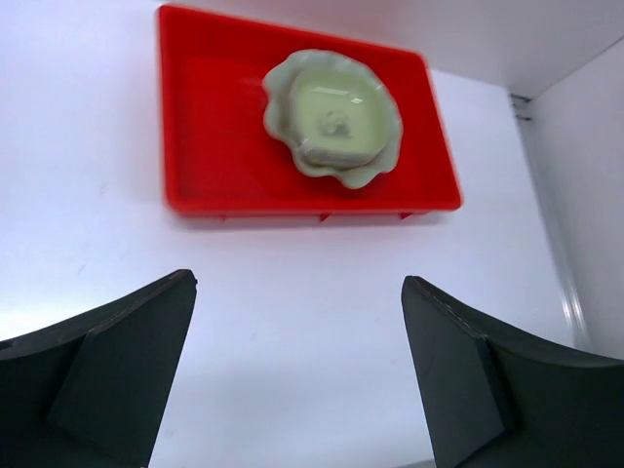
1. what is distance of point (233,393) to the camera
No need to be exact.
around 46 centimeters
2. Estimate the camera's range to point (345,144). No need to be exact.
around 59 centimeters
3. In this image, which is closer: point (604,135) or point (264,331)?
point (264,331)
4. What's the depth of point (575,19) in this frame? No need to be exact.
around 68 centimeters
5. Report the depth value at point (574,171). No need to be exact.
around 81 centimeters
